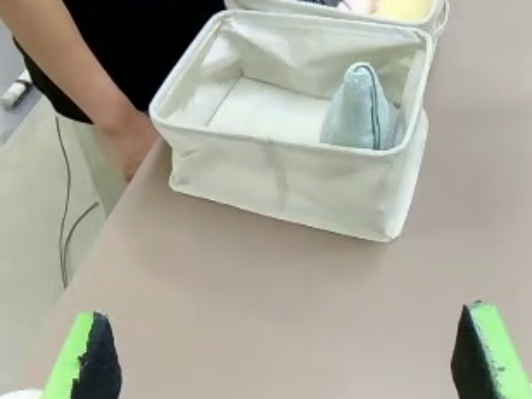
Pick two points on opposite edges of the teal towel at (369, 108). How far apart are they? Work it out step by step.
True size ≈ 6.8 cm
Opposite edges: (356, 147), (378, 82)
Size in the image = sqrt((378 - 356)^2 + (147 - 82)^2) = 69 px
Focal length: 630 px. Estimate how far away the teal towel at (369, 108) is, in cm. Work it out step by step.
Depth = focal length * true size / size in the image = 630 * 6.8 / 69 = 62.1 cm
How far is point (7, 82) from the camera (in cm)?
231.5
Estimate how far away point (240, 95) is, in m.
0.835
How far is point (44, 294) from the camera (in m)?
1.659
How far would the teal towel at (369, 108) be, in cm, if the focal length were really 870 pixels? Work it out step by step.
Depth = focal length * true size / size in the image = 870 * 6.8 / 69 = 85.7 cm
